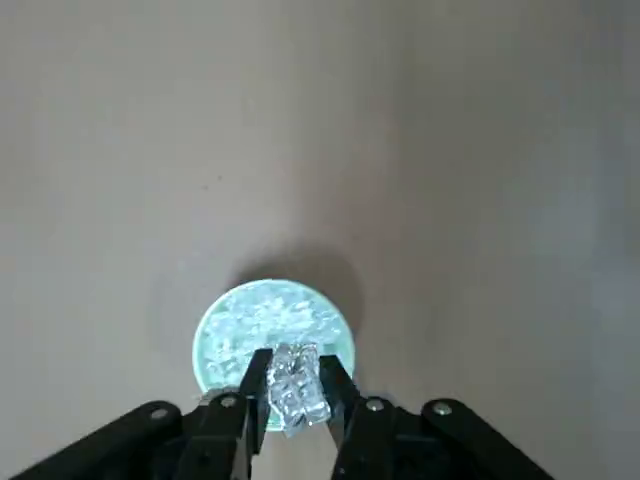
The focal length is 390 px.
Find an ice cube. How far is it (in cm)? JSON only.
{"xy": [299, 391], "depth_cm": 13.5}
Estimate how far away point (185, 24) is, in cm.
33.8
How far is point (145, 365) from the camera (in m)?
0.38
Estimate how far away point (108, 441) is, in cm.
9.1
